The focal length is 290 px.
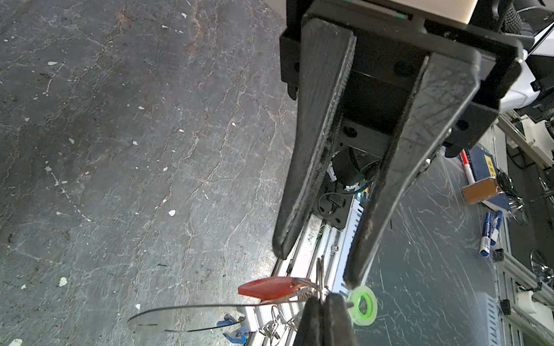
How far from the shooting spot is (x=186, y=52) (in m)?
0.50

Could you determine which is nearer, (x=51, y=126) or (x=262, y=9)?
(x=51, y=126)

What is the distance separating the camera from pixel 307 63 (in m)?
0.10

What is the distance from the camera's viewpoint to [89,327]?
0.33 m

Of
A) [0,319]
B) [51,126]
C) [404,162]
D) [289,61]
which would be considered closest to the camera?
[404,162]

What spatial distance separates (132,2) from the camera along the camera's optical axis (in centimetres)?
48.6

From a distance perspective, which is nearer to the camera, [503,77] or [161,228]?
[503,77]

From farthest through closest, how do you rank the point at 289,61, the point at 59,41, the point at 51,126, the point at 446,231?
the point at 446,231 → the point at 59,41 → the point at 51,126 → the point at 289,61

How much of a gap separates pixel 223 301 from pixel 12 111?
307 millimetres

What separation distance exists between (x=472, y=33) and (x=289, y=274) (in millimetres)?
383

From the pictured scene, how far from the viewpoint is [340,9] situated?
0.349 ft

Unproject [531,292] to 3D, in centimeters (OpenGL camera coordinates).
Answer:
(61.3, -27.2, -64.1)

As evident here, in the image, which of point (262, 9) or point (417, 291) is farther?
point (262, 9)

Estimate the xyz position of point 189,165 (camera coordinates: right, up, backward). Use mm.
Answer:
(-116, 12, -430)

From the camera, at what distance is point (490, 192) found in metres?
0.64

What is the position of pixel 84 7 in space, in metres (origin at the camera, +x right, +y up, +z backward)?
(-0.268, 0.222, -0.449)

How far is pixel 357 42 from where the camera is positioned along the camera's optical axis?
107 millimetres

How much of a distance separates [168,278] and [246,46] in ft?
1.29

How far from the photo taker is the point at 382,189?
0.297 ft

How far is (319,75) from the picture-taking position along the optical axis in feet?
0.33

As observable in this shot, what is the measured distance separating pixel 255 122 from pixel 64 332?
12.81 inches

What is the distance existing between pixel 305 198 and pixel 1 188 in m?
0.37

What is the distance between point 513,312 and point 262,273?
1.867ft
